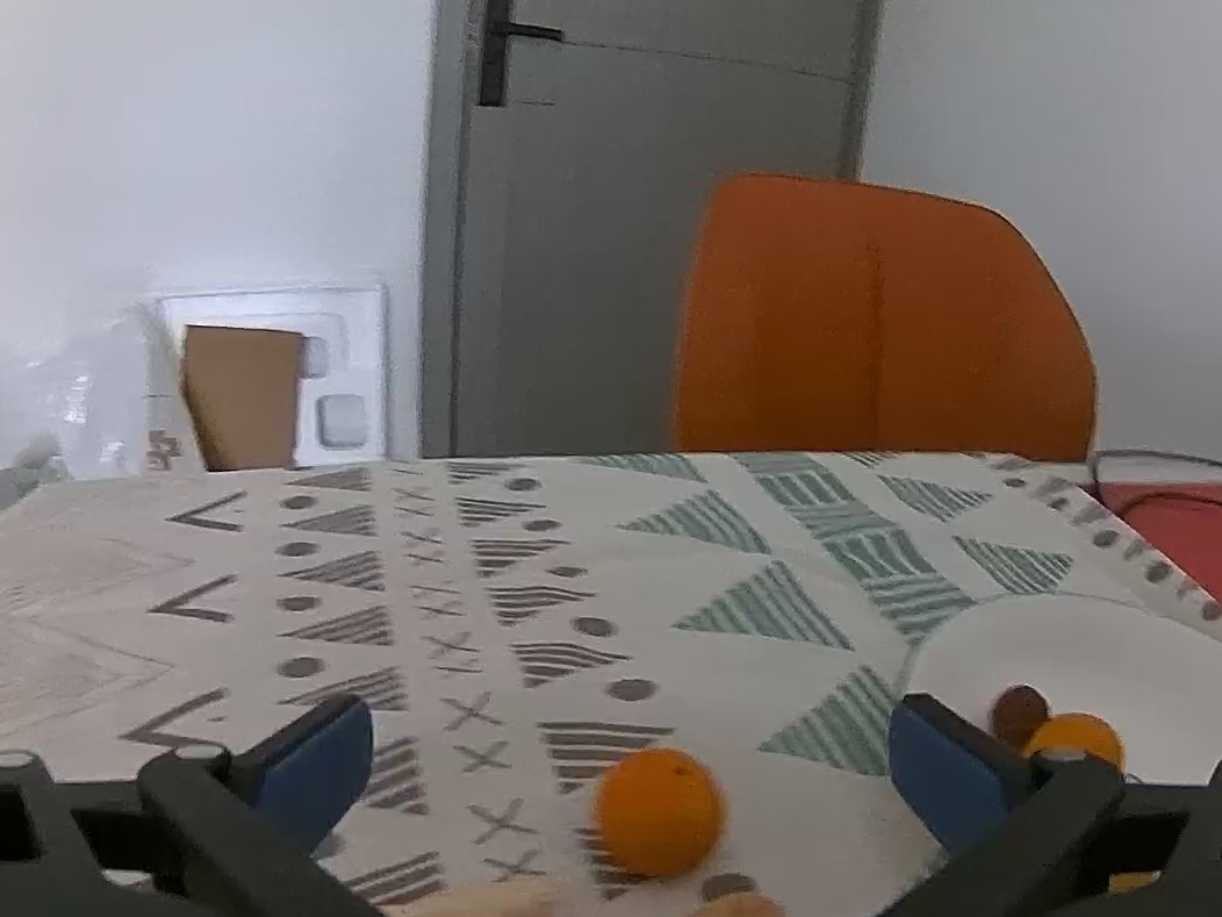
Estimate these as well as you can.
Give the depth of the orange at <659, 811> relative to the camera. Round it.
=> 25 cm
To pick up the orange at <659, 811>, how wide is it across? Round it.
=> 4 cm
